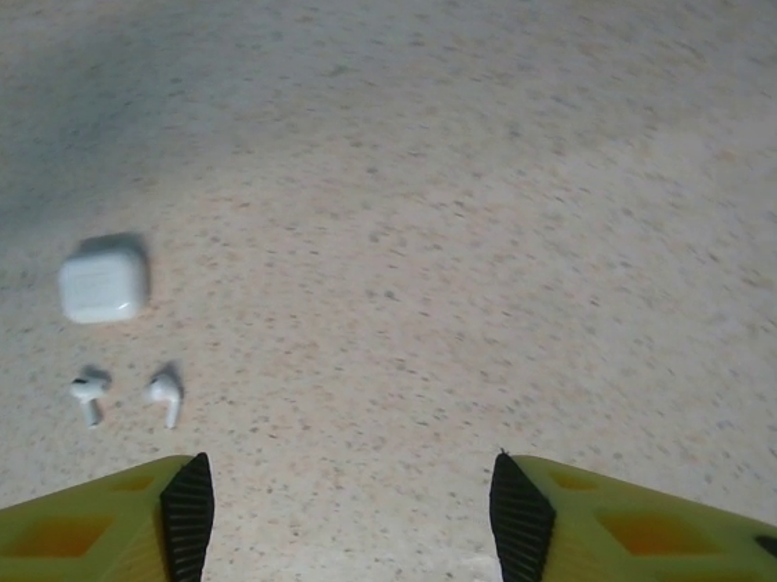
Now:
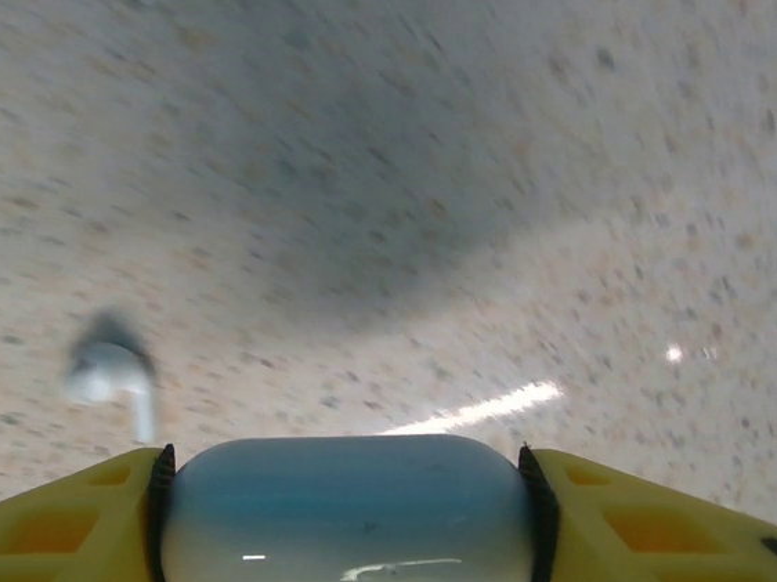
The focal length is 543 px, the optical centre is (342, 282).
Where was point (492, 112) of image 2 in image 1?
[341, 308]
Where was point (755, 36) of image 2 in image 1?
[451, 296]
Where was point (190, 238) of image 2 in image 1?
[212, 337]
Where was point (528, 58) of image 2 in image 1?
[358, 288]
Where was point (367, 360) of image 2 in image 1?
[273, 411]
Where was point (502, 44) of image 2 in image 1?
[348, 281]
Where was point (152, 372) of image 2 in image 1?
[182, 395]
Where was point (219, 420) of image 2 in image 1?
[204, 427]
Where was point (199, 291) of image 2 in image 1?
[211, 361]
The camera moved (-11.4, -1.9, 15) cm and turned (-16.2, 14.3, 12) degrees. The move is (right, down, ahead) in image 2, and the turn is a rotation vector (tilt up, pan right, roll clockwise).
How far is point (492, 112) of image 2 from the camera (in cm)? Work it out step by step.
Match in image 1: (341, 308)
Lens distortion: small
Corrected for the turn = (341, 308) rotated by (16.2, -14.3, -12) degrees = (190, 165)
Parallax in x = 190 - 492 = -302 px
Pixels from centre = 190 - 342 = -152 px
Depth = (focal length * move right - pixels from centre * move ahead) / parallax = (543 * (-11.4) - (-152) * 15) / (-302) = (-6190.2 - (-2280)) / (-302) = -3910.2 / (-302) = 12.9 cm
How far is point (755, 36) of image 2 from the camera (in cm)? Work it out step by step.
Match in image 1: (451, 296)
Lens distortion: small
Corrected for the turn = (451, 296) rotated by (16.2, -14.3, -12) degrees = (300, 131)
Parallax in x = 300 - 755 = -455 px
Pixels from centre = 300 - 342 = -42 px
Depth = (focal length * move right - pixels from centre * move ahead) / parallax = (543 * (-11.4) - (-42) * 15) / (-455) = (-6190.2 - (-630)) / (-455) = -5560.2 / (-455) = 12.2 cm
